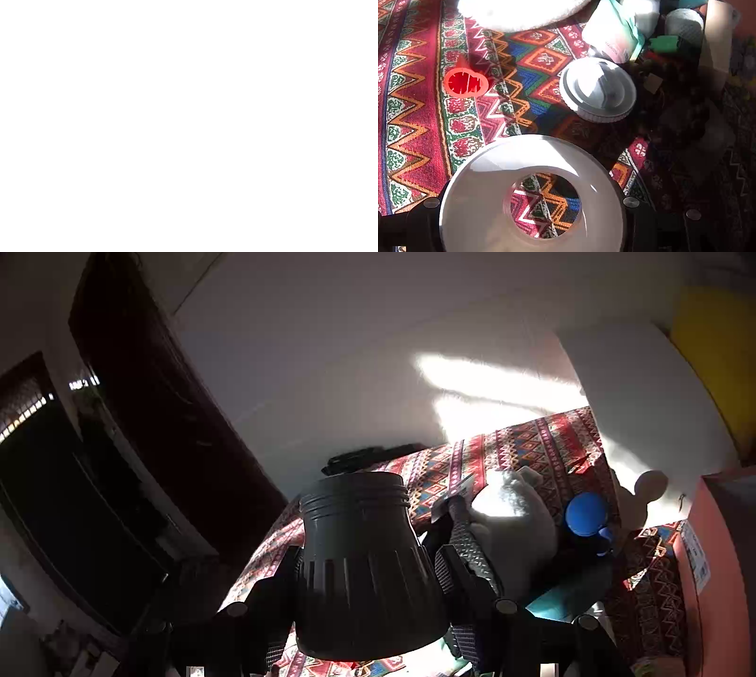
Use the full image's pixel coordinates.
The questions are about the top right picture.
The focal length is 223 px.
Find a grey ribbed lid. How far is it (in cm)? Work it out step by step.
Position in the image: (598, 91)
Endpoints: (561, 72), (632, 107)
Apparent size = √((632 - 561)² + (107 - 72)²) = 79 px
Actual size ≈ 6.1 cm
Depth = focal length × actual size / apparent size = 223 × 6.1 / 79 = 17.2 cm
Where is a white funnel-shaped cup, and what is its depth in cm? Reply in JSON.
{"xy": [532, 209], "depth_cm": 12.9}
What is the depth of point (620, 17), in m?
0.200
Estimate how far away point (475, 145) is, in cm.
15.2
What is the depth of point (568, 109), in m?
0.175
